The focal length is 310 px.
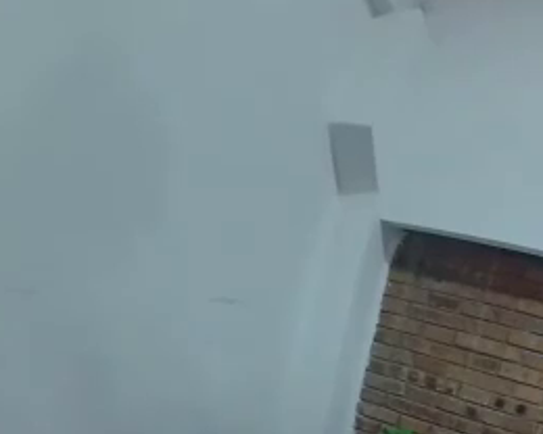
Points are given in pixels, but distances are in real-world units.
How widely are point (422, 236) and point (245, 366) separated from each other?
2.454 ft

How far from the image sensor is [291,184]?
92.1cm

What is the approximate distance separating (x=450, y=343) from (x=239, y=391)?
69.7 centimetres

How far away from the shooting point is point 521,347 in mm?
725

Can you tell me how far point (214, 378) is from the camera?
74.4cm

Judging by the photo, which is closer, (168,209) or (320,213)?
(168,209)

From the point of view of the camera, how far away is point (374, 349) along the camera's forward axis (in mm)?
1042

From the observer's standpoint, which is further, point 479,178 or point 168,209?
point 479,178

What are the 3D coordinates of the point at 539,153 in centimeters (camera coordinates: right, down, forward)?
(78.4, -26.6, 77.6)

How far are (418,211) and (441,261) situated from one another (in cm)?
21.3

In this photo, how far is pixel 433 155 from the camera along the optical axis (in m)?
0.990

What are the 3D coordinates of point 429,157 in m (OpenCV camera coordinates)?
(0.496, -0.224, 0.996)

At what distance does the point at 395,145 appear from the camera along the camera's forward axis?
106.7cm

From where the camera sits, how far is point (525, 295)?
0.776m

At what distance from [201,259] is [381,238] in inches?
24.07

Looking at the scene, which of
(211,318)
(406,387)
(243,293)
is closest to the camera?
(211,318)

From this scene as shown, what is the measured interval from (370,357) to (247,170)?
30.14 inches

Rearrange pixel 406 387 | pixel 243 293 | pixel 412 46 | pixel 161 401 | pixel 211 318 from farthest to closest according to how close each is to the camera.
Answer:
pixel 412 46 → pixel 406 387 → pixel 243 293 → pixel 211 318 → pixel 161 401

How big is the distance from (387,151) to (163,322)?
819mm

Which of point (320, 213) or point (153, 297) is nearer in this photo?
point (153, 297)

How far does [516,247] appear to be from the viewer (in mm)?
752

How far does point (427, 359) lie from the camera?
910 millimetres

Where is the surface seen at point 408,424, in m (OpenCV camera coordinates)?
(0.429, 0.720, 0.871)
